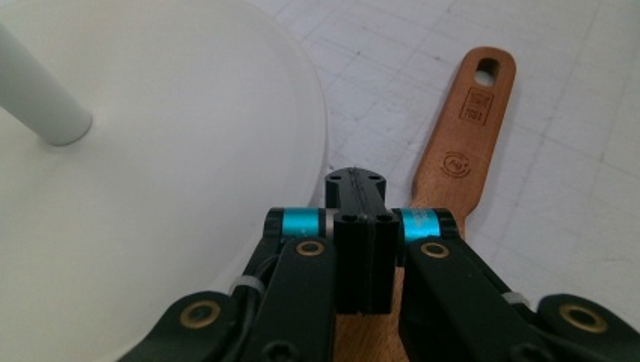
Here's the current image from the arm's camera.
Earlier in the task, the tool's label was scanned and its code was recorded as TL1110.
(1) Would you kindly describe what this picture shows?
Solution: A black robot gripper with blue accents is positioned over a brown wooden utensil on a pale, line-marked surface, beside a large white disc with a white post standing on it.
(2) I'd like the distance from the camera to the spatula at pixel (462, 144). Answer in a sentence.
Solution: The spatula at pixel (462, 144) sits about 13.0 cm away.
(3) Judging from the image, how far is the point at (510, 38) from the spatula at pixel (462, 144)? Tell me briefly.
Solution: Around 9.0 cm.
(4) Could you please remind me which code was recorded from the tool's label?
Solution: TL1110
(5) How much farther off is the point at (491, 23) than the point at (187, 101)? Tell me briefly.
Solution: Close to 4.2 cm.
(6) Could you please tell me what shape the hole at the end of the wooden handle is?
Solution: The hole is an elongated oval.
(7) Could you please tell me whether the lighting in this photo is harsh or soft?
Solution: Soft and fairly dim
